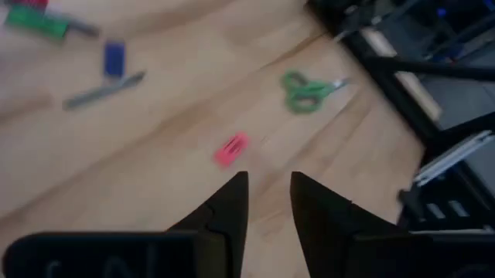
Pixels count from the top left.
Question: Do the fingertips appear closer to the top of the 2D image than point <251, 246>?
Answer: yes

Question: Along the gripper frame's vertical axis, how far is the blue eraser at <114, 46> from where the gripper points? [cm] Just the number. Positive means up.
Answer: 6.0

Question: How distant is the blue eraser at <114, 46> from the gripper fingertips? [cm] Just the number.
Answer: 27.5

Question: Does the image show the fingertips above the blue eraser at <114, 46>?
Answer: no

